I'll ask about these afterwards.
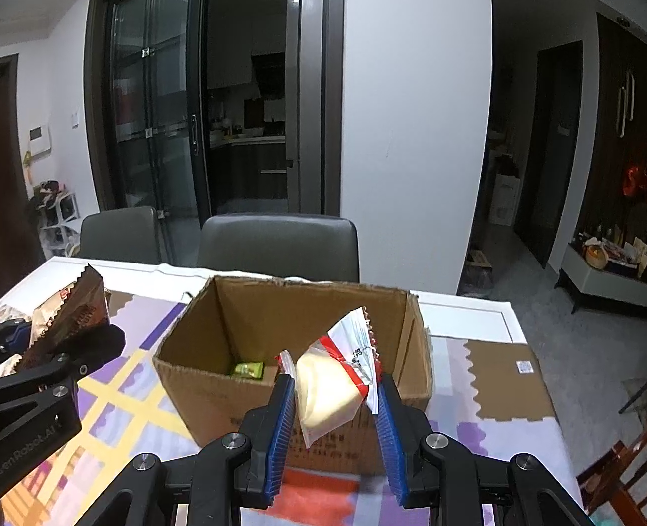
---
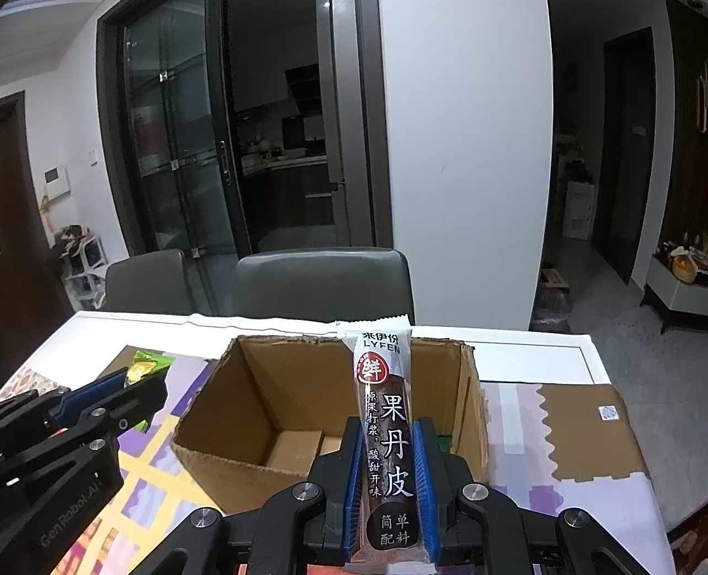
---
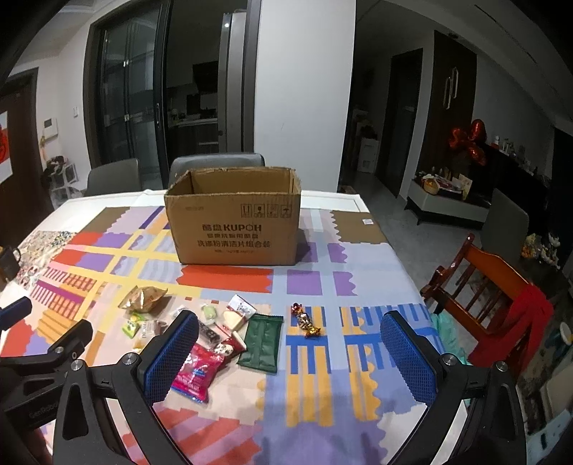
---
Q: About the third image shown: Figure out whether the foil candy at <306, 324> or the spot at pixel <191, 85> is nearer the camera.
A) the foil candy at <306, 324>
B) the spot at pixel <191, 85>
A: A) the foil candy at <306, 324>
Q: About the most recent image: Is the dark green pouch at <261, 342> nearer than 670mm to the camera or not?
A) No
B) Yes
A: B) Yes
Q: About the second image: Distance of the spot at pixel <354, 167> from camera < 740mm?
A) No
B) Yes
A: A) No
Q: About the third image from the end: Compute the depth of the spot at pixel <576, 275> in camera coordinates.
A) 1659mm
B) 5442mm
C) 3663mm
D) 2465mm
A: A) 1659mm
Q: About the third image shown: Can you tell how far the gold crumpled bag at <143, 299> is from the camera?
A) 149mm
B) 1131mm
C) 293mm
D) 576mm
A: C) 293mm
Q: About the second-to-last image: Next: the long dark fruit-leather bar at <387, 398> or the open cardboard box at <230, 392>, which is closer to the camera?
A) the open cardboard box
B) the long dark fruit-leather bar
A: B) the long dark fruit-leather bar
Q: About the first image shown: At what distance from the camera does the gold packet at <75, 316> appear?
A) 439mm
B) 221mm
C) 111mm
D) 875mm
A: C) 111mm
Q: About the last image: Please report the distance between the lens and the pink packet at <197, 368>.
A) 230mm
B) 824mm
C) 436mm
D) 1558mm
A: A) 230mm
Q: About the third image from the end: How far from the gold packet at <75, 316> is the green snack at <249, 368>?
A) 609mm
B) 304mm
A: B) 304mm
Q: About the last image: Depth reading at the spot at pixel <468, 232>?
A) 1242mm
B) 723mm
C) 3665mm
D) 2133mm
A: D) 2133mm
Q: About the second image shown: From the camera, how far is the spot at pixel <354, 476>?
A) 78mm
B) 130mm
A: A) 78mm
